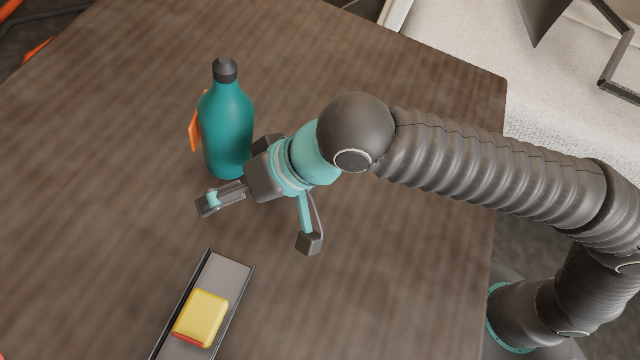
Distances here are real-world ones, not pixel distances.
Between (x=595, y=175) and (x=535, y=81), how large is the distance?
1.03m

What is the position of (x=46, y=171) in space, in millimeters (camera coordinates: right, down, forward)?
(-369, -11, 484)

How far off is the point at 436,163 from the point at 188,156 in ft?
1.20

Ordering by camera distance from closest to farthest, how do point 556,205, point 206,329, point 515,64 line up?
point 556,205
point 206,329
point 515,64

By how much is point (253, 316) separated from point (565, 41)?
1559 millimetres

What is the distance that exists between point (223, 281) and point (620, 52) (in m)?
1.51

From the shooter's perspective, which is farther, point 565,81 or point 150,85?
point 565,81

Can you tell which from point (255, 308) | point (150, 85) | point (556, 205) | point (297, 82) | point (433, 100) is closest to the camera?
point (556, 205)

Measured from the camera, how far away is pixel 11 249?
433 mm

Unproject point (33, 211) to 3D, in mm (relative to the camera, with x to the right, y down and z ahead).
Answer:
(-366, 40, 458)

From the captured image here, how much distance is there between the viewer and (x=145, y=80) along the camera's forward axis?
1.914ft

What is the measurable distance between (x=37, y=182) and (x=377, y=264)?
47.5 centimetres

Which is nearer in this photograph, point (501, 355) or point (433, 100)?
point (433, 100)

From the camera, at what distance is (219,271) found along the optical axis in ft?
1.50

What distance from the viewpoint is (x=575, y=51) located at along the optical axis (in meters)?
1.37

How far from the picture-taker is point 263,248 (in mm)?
497

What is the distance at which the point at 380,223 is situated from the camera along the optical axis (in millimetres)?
553

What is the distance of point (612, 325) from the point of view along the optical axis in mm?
1483

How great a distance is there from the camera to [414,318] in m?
0.50

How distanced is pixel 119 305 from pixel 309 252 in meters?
0.24

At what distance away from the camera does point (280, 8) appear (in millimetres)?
730

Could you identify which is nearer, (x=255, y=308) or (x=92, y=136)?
(x=255, y=308)

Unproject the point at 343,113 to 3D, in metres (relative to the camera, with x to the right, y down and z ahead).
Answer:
(0.021, -0.061, 0.327)
